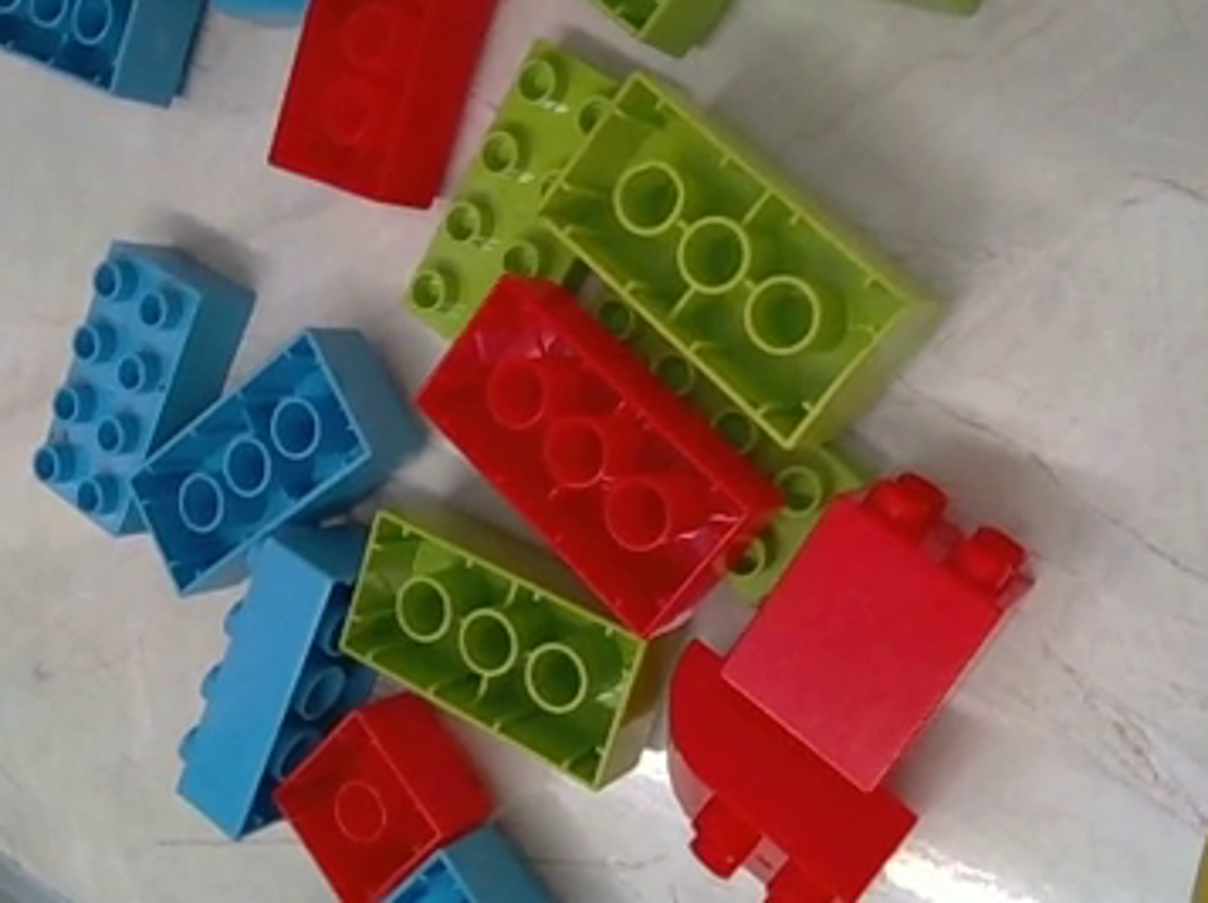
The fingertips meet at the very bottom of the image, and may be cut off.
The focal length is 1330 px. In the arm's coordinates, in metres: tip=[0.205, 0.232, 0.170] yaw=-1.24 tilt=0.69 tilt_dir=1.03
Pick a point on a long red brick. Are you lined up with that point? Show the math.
Long red brick: pixel (600, 444)
Spot straight below the gripper: (943, 621)
Offset right in the image ~ -0.061 m
Offset up in the image ~ 0.028 m
Image right, in the arm's axes = (cos(yaw), sin(yaw)) = (cos(-1.24), sin(-1.24)) = (0.325, -0.946)
Image up, in the arm's axes = (-sin(yaw), cos(yaw)) = (0.946, 0.325)
Move = offset right * image right + offset up * image up = -0.061 * (0.325, -0.946) + 0.028 * (0.946, 0.325) = (0.007, 0.067) m
New position = tip + move = (0.205, 0.232) + (0.007, 0.067) = (0.212, 0.299) m
Distance to move = sqrt(0.007**2 + 0.067**2) = 0.067 m
Lined up (within 0.02 m)? 0.067 >= 0.02, so no
